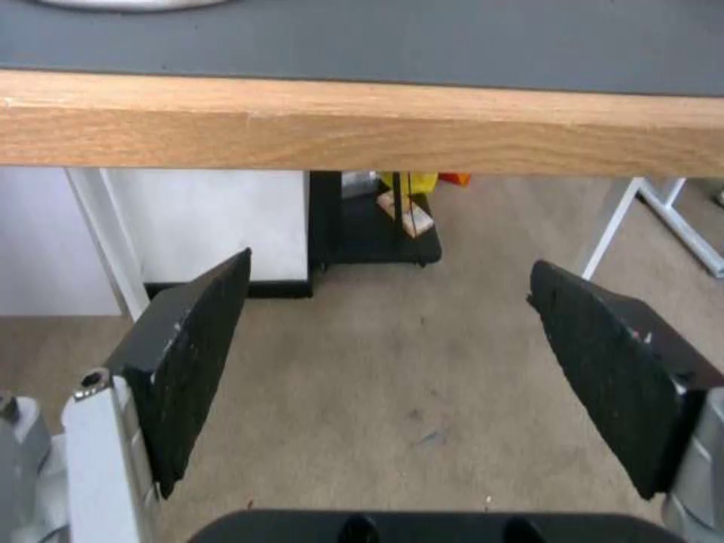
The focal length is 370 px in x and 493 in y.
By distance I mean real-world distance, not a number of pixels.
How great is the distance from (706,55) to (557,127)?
0.14m

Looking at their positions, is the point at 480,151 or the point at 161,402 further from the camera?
the point at 480,151

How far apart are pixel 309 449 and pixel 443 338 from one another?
0.46 metres

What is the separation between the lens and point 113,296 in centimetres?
104.8

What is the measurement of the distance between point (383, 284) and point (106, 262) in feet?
2.60

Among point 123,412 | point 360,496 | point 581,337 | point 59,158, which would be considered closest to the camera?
point 123,412

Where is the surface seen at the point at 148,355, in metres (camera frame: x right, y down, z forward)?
(-0.046, 0.014, 0.080)

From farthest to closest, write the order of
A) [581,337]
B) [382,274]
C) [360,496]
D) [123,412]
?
[382,274] > [360,496] > [581,337] > [123,412]

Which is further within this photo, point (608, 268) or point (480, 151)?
point (608, 268)

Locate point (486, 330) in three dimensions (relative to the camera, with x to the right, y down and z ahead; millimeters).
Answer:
(389, 132, 1124)

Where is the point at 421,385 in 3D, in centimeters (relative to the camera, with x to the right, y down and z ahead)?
(17.0, 22.9, 100.0)

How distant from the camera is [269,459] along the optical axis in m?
0.86

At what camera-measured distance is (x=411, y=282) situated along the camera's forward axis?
1.23m

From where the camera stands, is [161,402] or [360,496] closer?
[161,402]

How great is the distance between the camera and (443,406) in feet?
3.17

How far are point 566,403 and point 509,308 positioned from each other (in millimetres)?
278

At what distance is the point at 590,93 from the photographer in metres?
0.18

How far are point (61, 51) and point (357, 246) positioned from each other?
108.6 cm

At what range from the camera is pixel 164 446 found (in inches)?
3.11

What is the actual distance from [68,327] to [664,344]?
1.32 meters

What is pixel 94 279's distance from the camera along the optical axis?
101.4cm

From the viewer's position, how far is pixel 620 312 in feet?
0.29

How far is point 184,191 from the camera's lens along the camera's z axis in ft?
3.23
